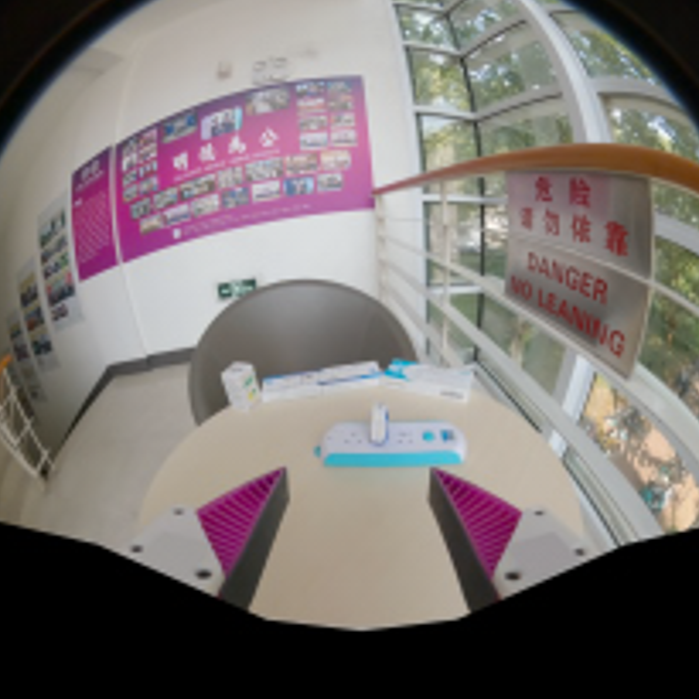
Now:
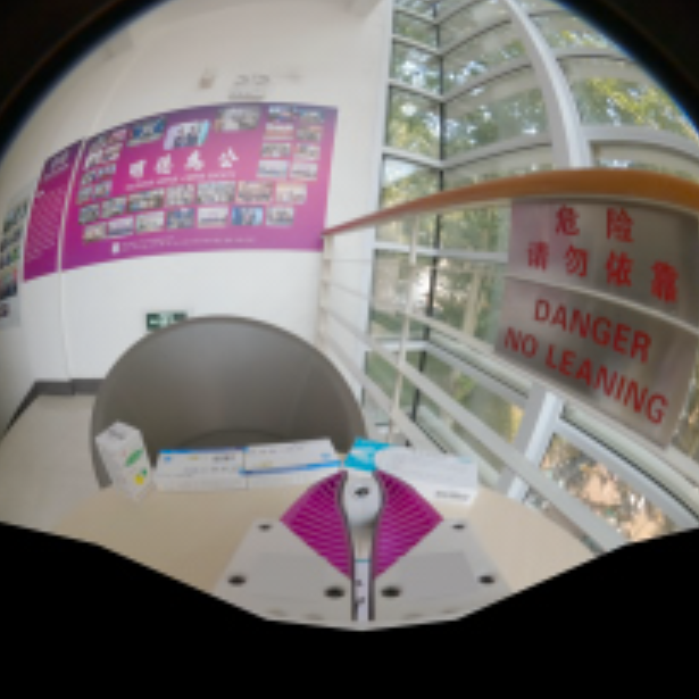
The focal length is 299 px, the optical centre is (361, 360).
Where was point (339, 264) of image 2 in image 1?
[391, 221]
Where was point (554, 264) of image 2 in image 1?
[536, 225]
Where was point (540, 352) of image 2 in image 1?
[534, 295]
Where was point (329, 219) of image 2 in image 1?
[376, 179]
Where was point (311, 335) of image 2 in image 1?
[374, 286]
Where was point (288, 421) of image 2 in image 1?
[355, 360]
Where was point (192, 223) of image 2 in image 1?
[248, 200]
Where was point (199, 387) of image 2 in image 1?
[280, 339]
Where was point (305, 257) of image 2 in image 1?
[360, 216]
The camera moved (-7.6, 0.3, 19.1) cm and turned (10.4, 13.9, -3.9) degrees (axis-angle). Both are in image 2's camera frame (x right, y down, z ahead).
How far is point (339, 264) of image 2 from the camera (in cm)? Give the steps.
Same point in image 1: (391, 221)
Lens distortion: too large to triangulate
Depth ≈ 204.6 cm
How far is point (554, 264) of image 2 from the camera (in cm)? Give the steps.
Same point in image 1: (536, 225)
Lens distortion: too large to triangulate
Depth ≈ 39.3 cm
